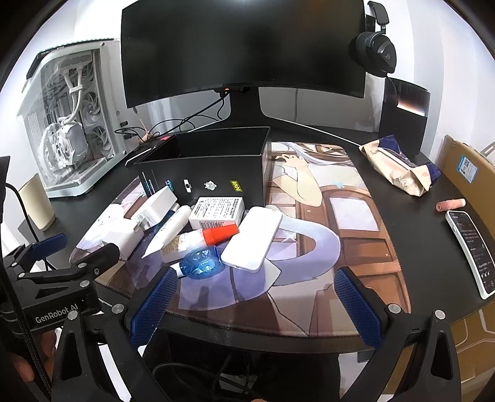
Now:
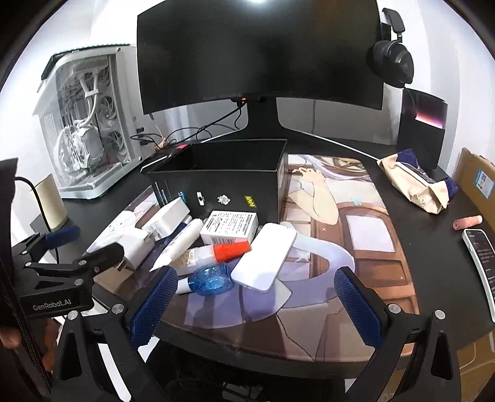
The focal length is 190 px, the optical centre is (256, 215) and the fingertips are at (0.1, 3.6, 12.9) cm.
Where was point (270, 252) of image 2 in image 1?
[258, 234]
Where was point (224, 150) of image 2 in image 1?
[209, 138]
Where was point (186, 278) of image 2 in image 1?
[178, 263]
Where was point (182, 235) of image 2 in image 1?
[171, 222]
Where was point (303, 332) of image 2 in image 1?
[295, 308]
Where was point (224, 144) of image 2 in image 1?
[209, 132]
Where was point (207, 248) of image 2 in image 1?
[196, 233]
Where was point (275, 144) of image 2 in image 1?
[259, 131]
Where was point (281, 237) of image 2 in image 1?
[268, 219]
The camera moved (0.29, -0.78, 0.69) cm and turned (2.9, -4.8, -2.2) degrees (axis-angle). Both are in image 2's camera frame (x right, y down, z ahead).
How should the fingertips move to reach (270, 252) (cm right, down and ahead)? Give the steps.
In image 1: (258, 234)
Lens distortion: small
Without the rotation = (258, 234) rotated by (-2.9, 4.8, 2.2) degrees = (273, 244)
Parallax in y = 244 − 252 = -8 px, too small to triangulate
Depth by eye ≈ 18.8 cm
Right of the camera ≈ 1.5 cm
Down from the camera ≈ 3.8 cm
From the fingertips = (right, down, depth) − fingertips = (1.5, 3.8, 18.8) − (0.1, 3.6, 12.9) = (1.4, 0.2, 5.9) cm
Is that point where the fingertips would close? no
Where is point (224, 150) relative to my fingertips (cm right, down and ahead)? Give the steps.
In image 1: (209, 138)
Lens distortion: small
Without the rotation = (209, 138) rotated by (-2.9, 4.8, 2.2) degrees = (229, 149)
Parallax in x = 229 − 224 = 5 px, too small to triangulate
Depth by eye ≈ 30.8 cm
Right of the camera ≈ -5.4 cm
Down from the camera ≈ -11.1 cm
From the fingertips = (right, down, depth) − fingertips = (-5.4, -11.1, 30.8) − (0.1, 3.6, 12.9) = (-5.5, -14.7, 17.9) cm
Is that point where the fingertips would close? no
